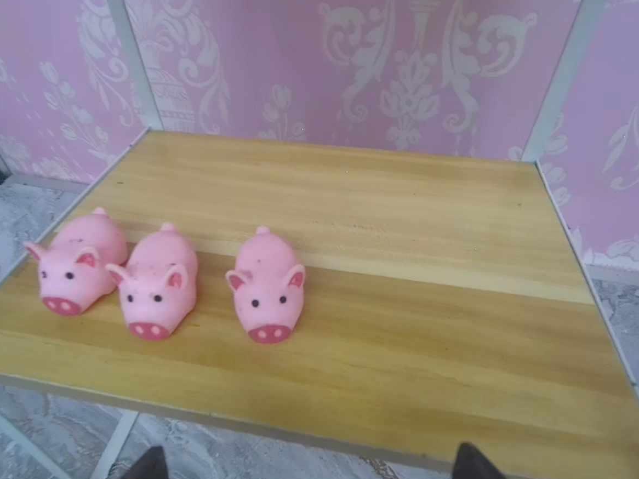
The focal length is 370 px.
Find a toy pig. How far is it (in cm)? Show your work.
Location: (87, 245)
Opposite edges: (63, 228), (98, 298)
Span in pixels = √((98 − 63)² + (298 − 228)²) = 78 px
Real span ≈ 3.6 cm
Distance from the camera = focal length × real span ÷ span in pixels = 370 × 3.6 ÷ 78 = 17.1 cm
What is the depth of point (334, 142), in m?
0.414
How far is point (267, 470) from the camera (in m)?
0.277
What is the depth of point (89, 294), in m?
0.166
